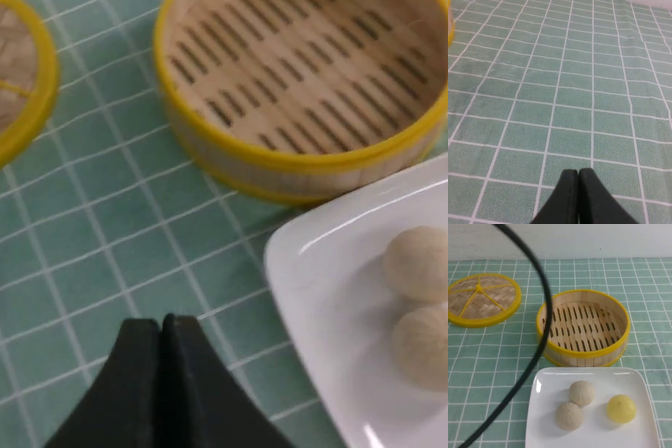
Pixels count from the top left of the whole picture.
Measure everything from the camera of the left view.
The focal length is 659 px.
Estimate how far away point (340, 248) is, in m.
0.462
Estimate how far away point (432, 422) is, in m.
0.407
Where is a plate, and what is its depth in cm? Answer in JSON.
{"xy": [354, 229], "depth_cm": 46.7}
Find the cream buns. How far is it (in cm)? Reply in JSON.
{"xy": [426, 263], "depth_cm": 41.9}
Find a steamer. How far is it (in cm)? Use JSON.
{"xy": [306, 169], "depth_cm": 44.4}
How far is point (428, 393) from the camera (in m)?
0.415
